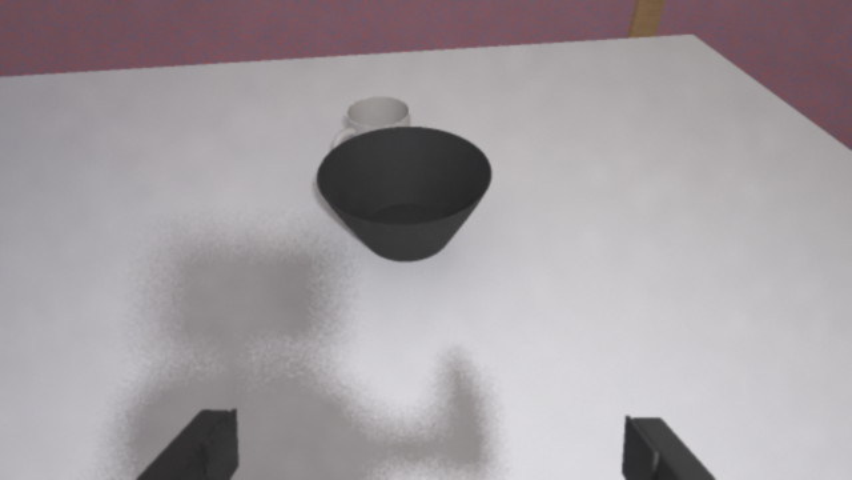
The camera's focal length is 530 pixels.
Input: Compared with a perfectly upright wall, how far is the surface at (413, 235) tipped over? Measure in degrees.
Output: around 24°
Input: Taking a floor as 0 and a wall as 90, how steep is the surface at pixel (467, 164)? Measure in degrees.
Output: around 65°
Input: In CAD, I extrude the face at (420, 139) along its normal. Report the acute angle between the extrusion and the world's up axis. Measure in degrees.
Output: around 67°
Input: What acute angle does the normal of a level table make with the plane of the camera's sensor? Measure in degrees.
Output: around 41°
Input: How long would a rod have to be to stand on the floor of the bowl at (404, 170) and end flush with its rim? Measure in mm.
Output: around 74 mm
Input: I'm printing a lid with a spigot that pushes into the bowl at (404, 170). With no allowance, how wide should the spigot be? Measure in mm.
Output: around 162 mm
